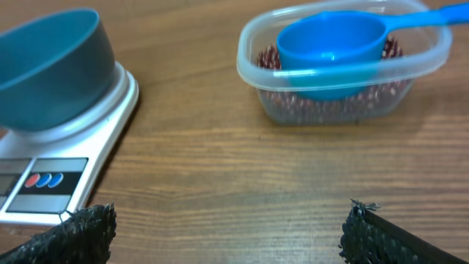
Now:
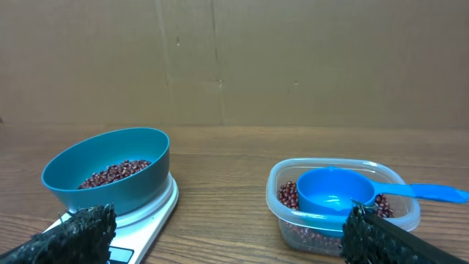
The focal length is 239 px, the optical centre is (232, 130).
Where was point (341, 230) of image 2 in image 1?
[337, 85]
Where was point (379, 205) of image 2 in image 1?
[389, 52]
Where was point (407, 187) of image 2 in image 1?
[432, 13]
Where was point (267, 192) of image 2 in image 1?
[238, 58]
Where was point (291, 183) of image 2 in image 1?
[272, 49]
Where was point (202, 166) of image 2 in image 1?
[167, 56]
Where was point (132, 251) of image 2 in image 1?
[86, 159]
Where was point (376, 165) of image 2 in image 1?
[385, 0]
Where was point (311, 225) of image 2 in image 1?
[298, 86]
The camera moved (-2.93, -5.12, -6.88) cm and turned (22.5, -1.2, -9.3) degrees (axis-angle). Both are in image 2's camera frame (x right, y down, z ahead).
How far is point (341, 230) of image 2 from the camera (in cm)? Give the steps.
Same point in image 1: (337, 85)
Lens distortion: small
Without the rotation = (337, 85) rotated by (-22.5, 1.2, 9.3) degrees = (343, 198)
Shift in y = 198 - 230 = -32 px
Pixels from centre = 198 - 130 = 68 px
Depth = (focal length * move down - pixels from centre * move ahead) / shift = (239 * (-5.12) - 68 * (-6.88)) / (-32) = (-1223.68 - (-467.84)) / (-32) = -755.84 / (-32) = 23.6 cm
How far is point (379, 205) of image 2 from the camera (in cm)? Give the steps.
Same point in image 1: (389, 52)
Lens distortion: small
Without the rotation = (389, 52) rotated by (-22.5, 1.2, 9.3) degrees = (395, 174)
Shift in y = 174 - 205 = -31 px
Pixels from centre = 174 - 130 = 44 px
Depth = (focal length * move down - pixels from centre * move ahead) / shift = (239 * (-5.12) - 44 * (-6.88)) / (-31) = (-1223.68 - (-302.72)) / (-31) = -920.96 / (-31) = 29.7 cm
